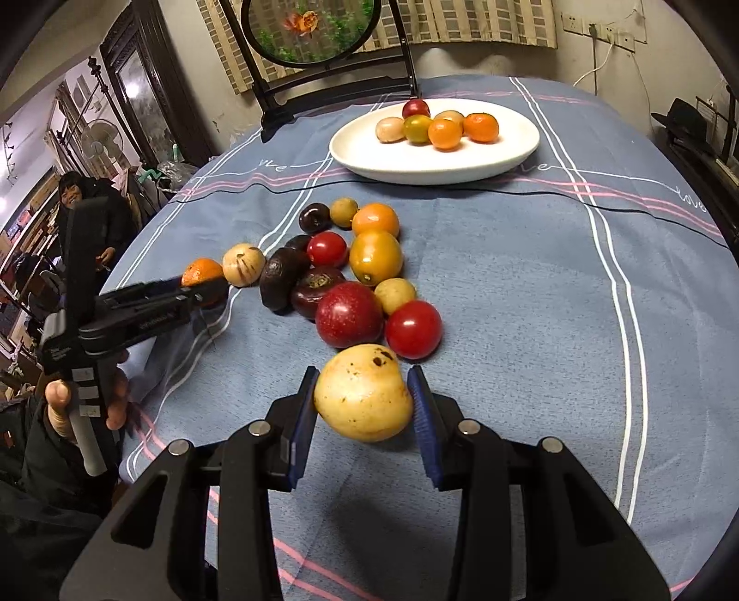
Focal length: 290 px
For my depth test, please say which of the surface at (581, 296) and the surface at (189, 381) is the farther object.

the surface at (189, 381)

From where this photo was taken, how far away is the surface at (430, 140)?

about 11.4 in

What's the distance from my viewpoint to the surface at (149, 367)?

about 8.3 in

